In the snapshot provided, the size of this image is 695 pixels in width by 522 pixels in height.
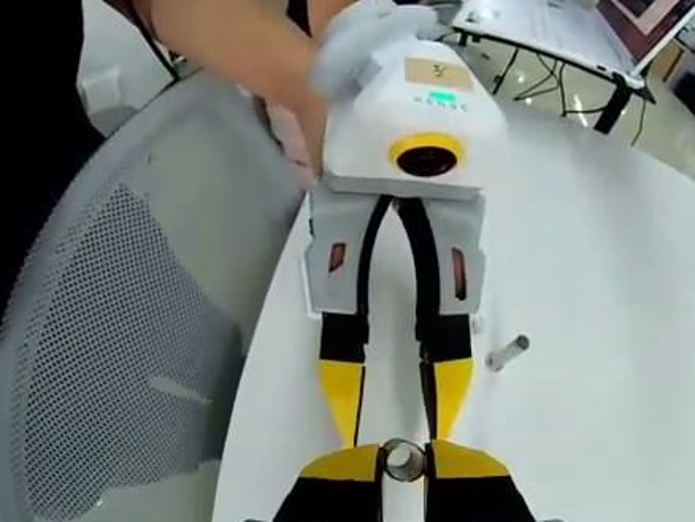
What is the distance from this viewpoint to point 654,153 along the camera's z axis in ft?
5.054

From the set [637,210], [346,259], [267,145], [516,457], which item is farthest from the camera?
[637,210]

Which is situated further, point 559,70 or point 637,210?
point 559,70

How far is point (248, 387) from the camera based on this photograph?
252 millimetres

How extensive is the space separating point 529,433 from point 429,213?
0.203 m

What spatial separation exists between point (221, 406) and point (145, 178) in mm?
198

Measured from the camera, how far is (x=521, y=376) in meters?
0.243

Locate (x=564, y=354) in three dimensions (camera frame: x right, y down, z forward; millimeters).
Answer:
(195, 82, 250)

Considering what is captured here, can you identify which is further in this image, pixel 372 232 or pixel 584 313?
pixel 584 313

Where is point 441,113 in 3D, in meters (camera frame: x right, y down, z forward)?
(0.028, -0.048, 0.097)

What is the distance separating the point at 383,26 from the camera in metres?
0.102

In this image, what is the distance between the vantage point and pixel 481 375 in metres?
0.247

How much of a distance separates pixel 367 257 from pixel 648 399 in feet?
1.063

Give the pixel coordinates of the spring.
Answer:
(403,459)

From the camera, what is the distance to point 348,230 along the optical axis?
6.16 inches

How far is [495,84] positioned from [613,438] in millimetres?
2001

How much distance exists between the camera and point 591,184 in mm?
364

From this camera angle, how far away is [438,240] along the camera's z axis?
0.158 meters

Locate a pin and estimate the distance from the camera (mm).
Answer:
(506, 354), 217 mm
